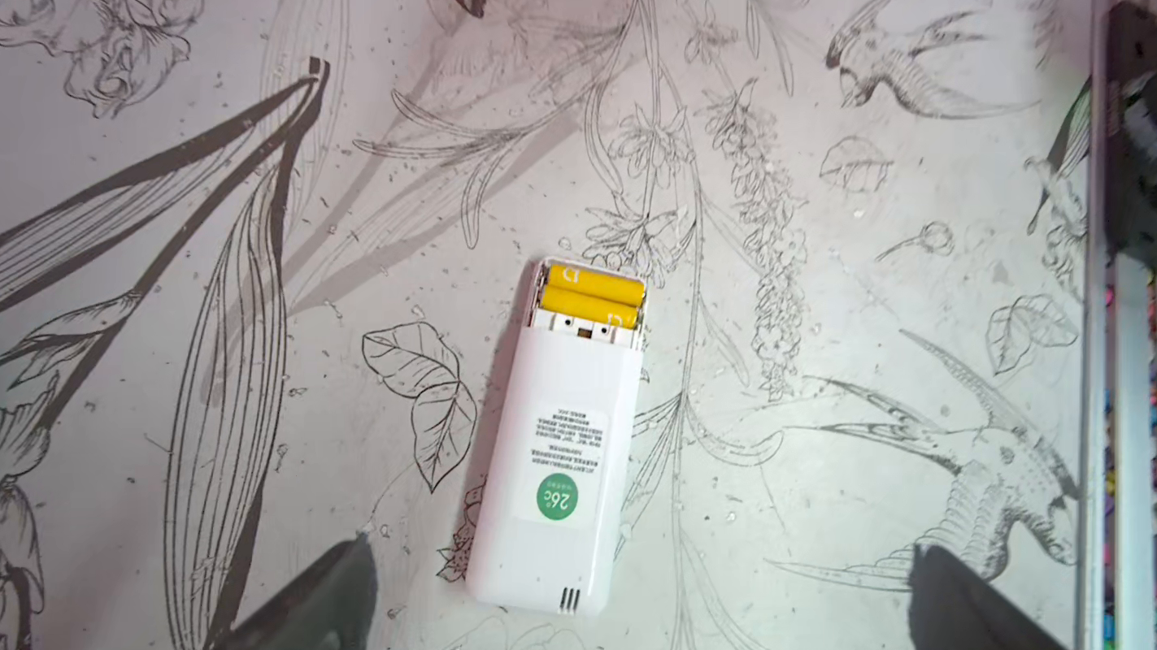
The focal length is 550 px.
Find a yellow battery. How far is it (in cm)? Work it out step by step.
Location: (567, 302)
Endpoints: (542, 295), (637, 320)
Size in pixels = √((637 - 542)² + (320 - 295)²) = 98 px
True size ≈ 4.3 cm
Depth = focal length · true size / size in pixels = 550 · 4.3 / 98 = 24.1 cm
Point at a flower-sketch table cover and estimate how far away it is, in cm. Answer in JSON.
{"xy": [307, 58], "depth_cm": 26.2}
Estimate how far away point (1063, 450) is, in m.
0.285
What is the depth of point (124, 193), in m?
0.226
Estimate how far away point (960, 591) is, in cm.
8.0
